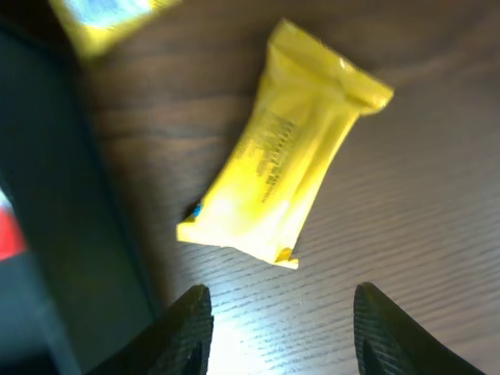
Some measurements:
### What direction, left or right, puts the gripper in line with the yellow snack packet near (317, 93)?
1. left
2. right
2

### For pointing straight at the yellow snack packet near (317, 93), is the needed shift up or down in the camera frame?
1. up
2. down
1

### Quick check: fingertips to the yellow snack packet near (317, 93), along the approach axis, how far?
1. 3.8 inches
2. 18.4 inches
3. 8.4 inches
4. 1.7 inches
1

